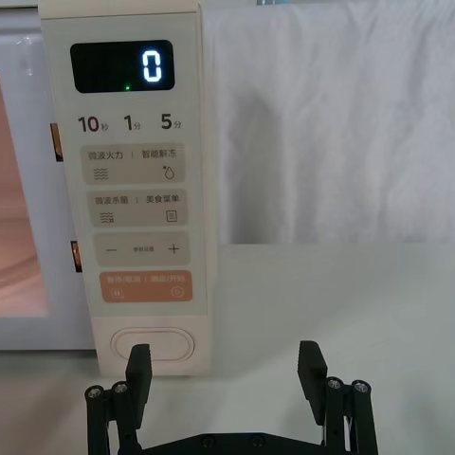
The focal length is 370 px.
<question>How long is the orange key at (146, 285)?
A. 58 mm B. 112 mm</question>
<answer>A</answer>
